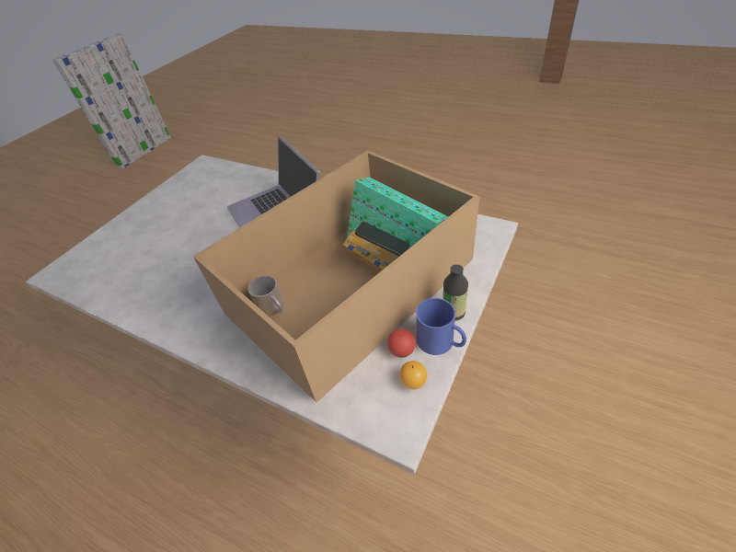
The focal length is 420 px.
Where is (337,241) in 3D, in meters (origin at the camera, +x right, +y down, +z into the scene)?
(-0.098, -0.109, 1.323)

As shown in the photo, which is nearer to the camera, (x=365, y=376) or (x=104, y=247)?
(x=365, y=376)

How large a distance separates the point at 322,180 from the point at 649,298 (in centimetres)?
166.3

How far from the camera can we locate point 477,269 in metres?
1.182

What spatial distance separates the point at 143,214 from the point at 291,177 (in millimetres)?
587

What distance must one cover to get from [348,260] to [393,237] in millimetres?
214

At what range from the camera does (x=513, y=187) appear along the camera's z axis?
2.641m

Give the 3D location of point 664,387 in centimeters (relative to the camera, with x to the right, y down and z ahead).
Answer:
(116.0, 43.7, 163.4)

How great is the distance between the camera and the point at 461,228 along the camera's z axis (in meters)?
1.064

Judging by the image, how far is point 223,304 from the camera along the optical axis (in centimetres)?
108.5

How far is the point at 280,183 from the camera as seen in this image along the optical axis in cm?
154.8

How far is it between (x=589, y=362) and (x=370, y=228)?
4.022ft

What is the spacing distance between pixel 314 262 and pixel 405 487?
86.7 cm

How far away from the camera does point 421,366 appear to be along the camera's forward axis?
3.023ft

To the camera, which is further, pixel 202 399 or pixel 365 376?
pixel 202 399

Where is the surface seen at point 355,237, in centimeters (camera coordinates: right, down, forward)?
(-3.6, -11.1, 121.6)

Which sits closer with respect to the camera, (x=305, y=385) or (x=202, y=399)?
(x=305, y=385)

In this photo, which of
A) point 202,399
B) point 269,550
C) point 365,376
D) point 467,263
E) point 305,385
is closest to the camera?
point 305,385

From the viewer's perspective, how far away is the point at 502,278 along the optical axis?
2116 mm

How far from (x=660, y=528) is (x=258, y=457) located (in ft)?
4.517

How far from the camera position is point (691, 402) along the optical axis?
62.33 inches

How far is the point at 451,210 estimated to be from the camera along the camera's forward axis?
3.745 feet

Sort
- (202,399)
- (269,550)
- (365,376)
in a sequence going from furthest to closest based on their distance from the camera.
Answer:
(202,399) > (269,550) > (365,376)
